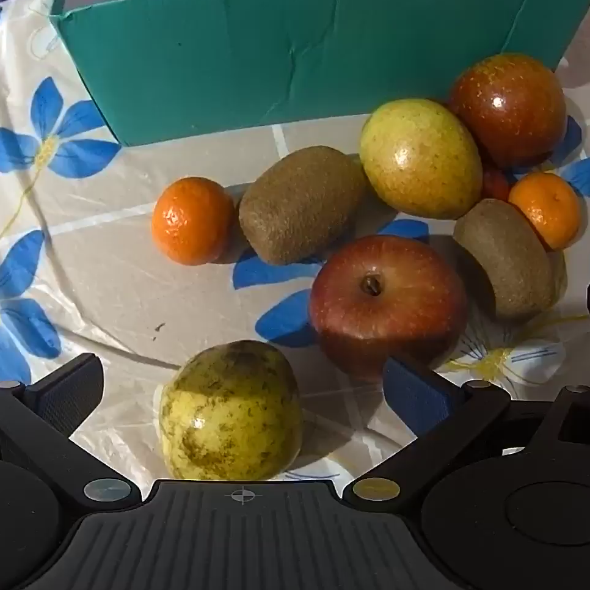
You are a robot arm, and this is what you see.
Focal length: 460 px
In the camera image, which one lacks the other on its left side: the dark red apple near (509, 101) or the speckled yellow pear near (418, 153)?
the speckled yellow pear
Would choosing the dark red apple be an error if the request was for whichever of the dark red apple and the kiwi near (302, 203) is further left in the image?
yes
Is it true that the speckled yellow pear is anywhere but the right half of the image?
no
